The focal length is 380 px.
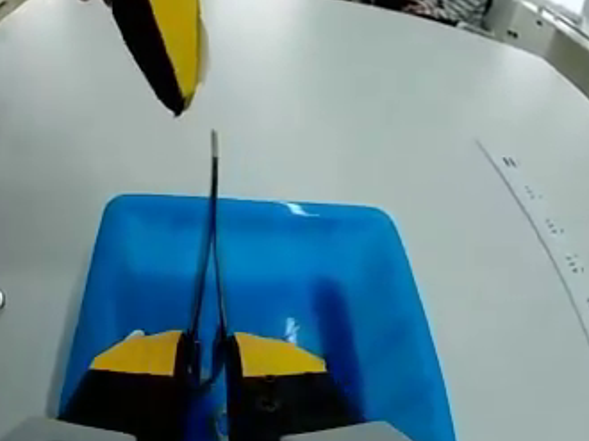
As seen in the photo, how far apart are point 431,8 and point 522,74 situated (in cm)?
143.0

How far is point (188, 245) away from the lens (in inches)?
6.24

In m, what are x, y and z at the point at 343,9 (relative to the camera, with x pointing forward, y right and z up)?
(0.587, 0.102, 0.361)

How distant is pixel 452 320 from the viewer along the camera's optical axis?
20.2cm

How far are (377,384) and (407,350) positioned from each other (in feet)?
0.08

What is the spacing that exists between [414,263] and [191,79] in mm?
187

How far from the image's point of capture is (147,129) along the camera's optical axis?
0.827 feet

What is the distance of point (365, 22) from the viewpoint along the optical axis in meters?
0.56

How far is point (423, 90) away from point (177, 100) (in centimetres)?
39.5

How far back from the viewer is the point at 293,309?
7.17 inches

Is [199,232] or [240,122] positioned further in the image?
[240,122]

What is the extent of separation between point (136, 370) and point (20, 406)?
88mm

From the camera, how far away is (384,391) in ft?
0.47

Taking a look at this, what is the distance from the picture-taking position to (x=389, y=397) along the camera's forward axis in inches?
5.41

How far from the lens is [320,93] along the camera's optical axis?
13.49 inches

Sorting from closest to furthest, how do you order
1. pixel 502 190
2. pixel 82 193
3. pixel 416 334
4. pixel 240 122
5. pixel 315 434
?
1. pixel 315 434
2. pixel 416 334
3. pixel 82 193
4. pixel 240 122
5. pixel 502 190

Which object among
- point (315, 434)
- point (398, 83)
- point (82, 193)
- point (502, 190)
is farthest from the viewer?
point (398, 83)

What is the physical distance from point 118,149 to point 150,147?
0.074 ft

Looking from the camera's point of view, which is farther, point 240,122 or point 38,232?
point 240,122

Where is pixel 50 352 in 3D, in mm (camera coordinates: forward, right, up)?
(135, -103, -64)

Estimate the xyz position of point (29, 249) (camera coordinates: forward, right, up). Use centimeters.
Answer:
(16.4, -13.8, -2.0)

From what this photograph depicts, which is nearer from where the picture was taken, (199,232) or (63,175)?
(199,232)

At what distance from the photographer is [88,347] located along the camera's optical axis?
0.10 m
